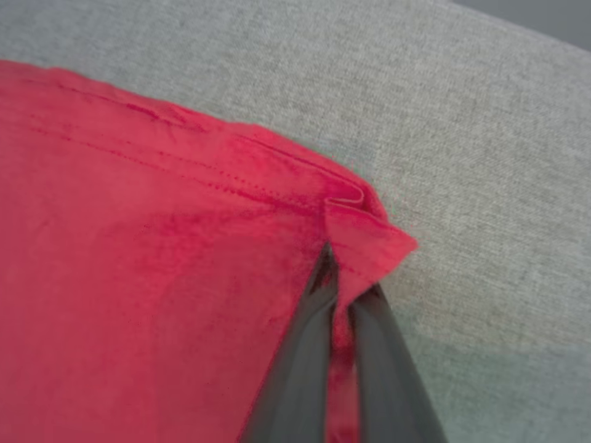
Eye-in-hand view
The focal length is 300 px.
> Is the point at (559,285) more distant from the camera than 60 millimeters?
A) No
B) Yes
B
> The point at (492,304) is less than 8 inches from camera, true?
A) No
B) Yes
B
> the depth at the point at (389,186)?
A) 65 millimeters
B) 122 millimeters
B
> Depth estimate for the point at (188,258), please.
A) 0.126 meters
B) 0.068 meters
A
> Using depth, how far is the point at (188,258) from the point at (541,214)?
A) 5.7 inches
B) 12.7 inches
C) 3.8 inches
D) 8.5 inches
A
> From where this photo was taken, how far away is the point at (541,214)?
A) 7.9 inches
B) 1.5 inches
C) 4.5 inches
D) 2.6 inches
C
